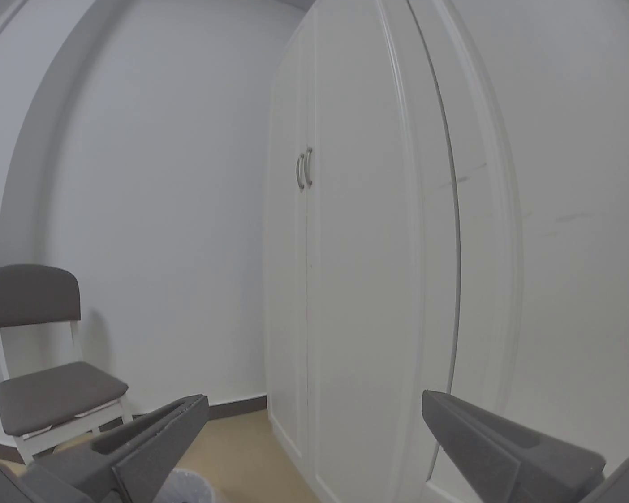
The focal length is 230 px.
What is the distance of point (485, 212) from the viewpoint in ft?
0.748

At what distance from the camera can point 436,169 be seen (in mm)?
289

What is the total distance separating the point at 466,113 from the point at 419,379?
1.196 ft

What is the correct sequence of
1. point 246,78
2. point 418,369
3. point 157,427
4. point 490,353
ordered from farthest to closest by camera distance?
point 246,78 → point 418,369 → point 490,353 → point 157,427

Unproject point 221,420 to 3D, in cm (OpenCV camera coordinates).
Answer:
(-47.9, 85.4, 94.3)

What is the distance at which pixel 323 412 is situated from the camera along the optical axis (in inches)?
19.70

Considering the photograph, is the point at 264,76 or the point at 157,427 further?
the point at 264,76

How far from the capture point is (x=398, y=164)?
1.150ft

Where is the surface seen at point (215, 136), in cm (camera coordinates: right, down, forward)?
(-49.8, -59.6, 107.7)

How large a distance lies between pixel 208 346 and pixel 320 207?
0.864 metres

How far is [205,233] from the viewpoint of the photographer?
102.7cm

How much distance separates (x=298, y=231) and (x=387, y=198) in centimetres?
33.6

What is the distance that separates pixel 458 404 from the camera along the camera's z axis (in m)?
0.065

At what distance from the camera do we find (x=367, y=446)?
0.353 meters

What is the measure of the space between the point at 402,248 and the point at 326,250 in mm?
217

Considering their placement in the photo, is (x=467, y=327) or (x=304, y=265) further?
(x=304, y=265)

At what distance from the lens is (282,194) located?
0.784 meters

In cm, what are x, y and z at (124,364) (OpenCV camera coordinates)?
(-86.3, 48.3, 77.5)

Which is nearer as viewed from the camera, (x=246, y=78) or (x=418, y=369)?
(x=418, y=369)

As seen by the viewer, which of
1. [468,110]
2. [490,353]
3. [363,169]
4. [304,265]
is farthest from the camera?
[304,265]

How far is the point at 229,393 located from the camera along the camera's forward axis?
3.283 feet

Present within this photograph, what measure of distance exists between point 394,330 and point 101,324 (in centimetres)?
115.1

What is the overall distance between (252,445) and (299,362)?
0.595 m
